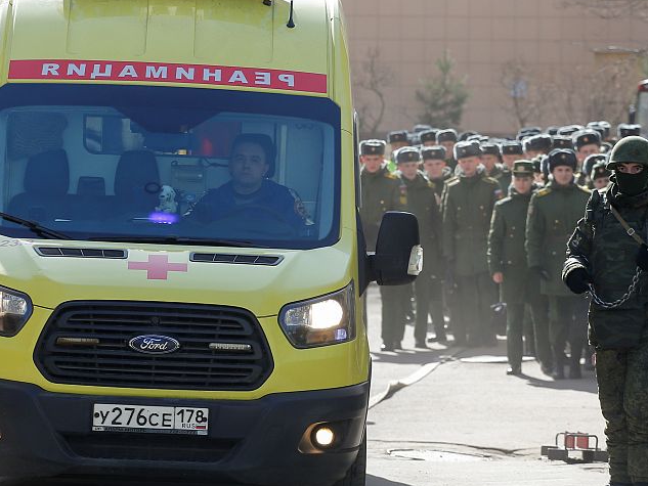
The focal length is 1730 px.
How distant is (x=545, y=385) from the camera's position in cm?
1487

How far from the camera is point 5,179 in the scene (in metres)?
7.83

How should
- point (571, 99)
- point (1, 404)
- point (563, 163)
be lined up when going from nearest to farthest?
1. point (1, 404)
2. point (563, 163)
3. point (571, 99)

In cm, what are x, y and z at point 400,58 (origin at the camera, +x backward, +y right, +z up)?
(-7667, 340, 815)

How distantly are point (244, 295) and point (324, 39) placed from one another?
161 cm

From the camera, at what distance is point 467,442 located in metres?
11.3

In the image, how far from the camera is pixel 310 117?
319 inches

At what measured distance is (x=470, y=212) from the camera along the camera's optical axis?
18.2 m

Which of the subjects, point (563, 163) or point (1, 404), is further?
point (563, 163)

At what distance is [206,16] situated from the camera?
828 cm

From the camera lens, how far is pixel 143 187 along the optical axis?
7849mm

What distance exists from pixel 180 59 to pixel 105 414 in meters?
1.81

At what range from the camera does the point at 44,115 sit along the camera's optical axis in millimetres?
7981

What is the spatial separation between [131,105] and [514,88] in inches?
2445

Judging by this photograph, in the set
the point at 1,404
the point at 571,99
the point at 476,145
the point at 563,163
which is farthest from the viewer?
the point at 571,99

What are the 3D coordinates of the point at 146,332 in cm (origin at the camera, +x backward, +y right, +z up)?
(-729, -74, -37)

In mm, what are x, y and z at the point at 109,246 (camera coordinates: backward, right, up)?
(-7565, -937, -13)

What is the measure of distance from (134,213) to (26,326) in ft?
2.66

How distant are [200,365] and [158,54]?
1.63 meters

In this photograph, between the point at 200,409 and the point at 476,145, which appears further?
the point at 476,145

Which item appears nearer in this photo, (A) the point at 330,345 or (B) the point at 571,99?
(A) the point at 330,345

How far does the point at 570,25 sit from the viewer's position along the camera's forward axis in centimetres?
7606

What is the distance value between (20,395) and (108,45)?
5.97 feet
